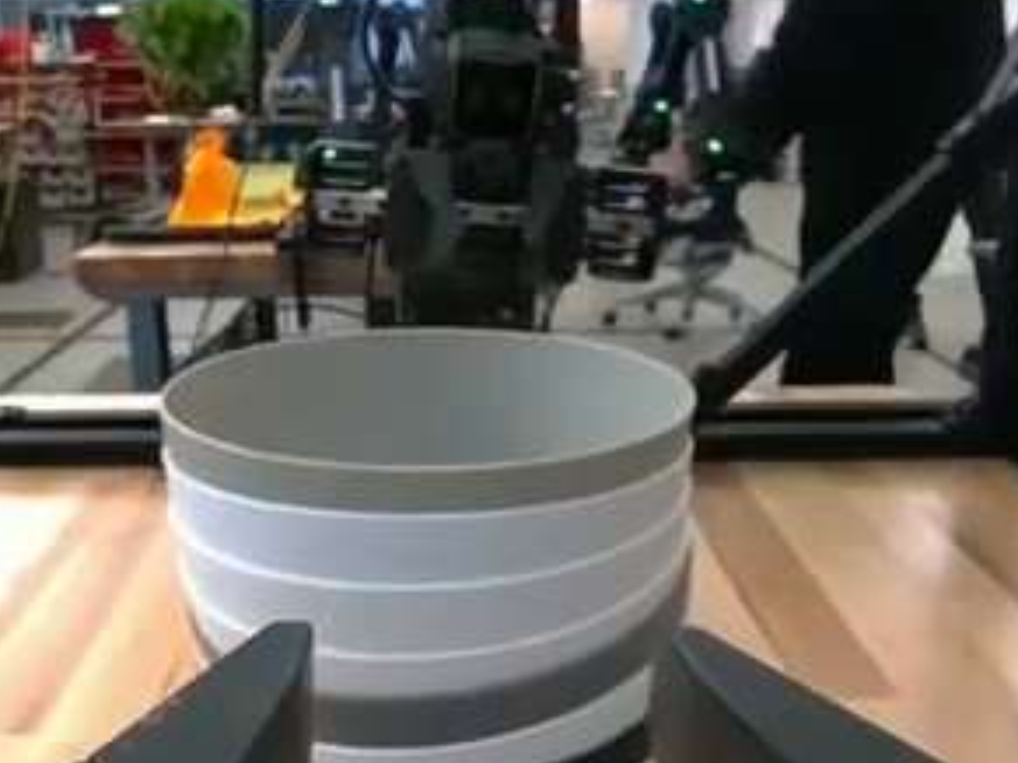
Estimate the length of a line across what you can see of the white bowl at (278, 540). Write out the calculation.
Physical size ≈ 13.5 cm
Opposite edges: (177, 522), (670, 512)
Apparent size = √((670 - 177)² + (522 - 512)²) = 493 px
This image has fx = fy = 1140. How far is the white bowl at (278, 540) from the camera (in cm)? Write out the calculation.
Depth = focal length · physical size / apparent size = 1140 · 13.5 / 493 = 31.2 cm
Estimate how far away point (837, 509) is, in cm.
67.5
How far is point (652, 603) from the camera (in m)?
0.324
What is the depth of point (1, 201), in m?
5.689
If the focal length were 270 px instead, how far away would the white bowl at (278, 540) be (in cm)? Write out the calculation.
Depth = focal length · physical size / apparent size = 270 · 13.5 / 493 = 7.4 cm
